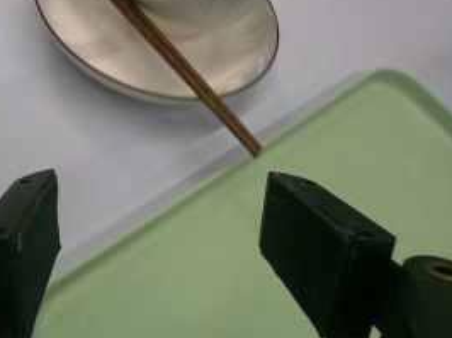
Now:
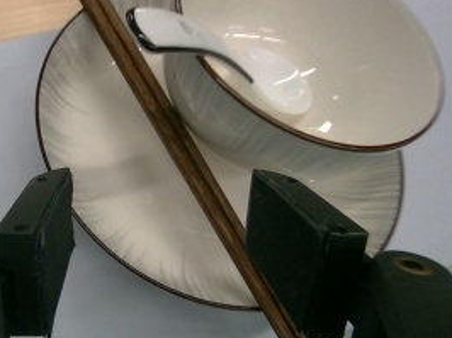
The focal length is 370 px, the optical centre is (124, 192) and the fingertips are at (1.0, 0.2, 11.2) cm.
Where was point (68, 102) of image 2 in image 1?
[52, 4]
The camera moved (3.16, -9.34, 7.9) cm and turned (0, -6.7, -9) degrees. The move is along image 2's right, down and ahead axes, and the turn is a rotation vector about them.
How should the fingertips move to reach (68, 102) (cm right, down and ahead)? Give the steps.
Same point in image 1: (52, 4)
Lens distortion: small
With the camera's turn undone = (52, 4) rotated by (0, 6.7, 9) degrees = (126, 1)
Shift in y = 1 − 102 = -101 px
Pixels from centre = 1 − 192 = -191 px
Depth = (focal length × move down − pixels from centre × move ahead) / shift = (370 × (-9.34) − (-191) × 7.9) / (-101) = (-3455.8 − (-1508.9)) / (-101) = -1946.9 / (-101) = 19.3 cm
Right of the camera = (x − centre x) × depth / focal length = (68 − 124) × 19.3 / 370 = -2.9 cm
Down from the camera = (y − centre y) × depth / focal length = (102 − 192) × 19.3 / 370 = -4.7 cm
From the fingertips = (right, down, depth) − fingertips = (-2.9, -4.7, 19.3) − (1.0, 0.2, 11.2) = (-3.9, -4.9, 8.1) cm
Between the fingers? no
